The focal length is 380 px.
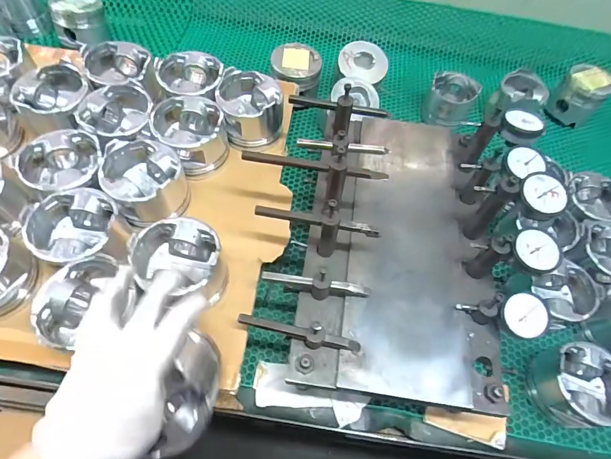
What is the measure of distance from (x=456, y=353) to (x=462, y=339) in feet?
0.072

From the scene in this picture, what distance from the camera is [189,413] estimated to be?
352mm

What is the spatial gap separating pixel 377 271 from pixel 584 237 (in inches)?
15.65

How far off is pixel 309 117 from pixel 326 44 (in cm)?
29.2

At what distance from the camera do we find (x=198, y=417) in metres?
0.346

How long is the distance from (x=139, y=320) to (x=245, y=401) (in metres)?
0.260

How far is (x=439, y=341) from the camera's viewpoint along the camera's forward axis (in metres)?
0.452

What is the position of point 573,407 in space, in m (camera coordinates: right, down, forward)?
(0.348, 0.232, 0.490)

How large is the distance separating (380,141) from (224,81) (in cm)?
26.6

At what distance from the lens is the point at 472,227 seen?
0.528 meters

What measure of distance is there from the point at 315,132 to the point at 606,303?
0.587 metres

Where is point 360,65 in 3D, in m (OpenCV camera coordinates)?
(0.116, -0.343, 0.790)

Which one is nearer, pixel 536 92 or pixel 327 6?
pixel 536 92

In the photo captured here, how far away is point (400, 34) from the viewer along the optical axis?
95.8cm

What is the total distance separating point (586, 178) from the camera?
0.700m

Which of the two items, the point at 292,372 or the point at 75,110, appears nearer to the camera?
the point at 292,372

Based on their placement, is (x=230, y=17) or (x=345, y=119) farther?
(x=230, y=17)

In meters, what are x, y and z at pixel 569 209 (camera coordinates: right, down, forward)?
(0.493, -0.038, 0.703)

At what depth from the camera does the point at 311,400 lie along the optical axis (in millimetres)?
506

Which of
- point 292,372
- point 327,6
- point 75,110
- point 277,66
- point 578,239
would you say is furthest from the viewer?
point 327,6

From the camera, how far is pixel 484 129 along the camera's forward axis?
0.538 meters

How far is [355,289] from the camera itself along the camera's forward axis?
454mm

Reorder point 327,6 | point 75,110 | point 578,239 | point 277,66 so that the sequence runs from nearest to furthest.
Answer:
point 75,110 < point 578,239 < point 277,66 < point 327,6
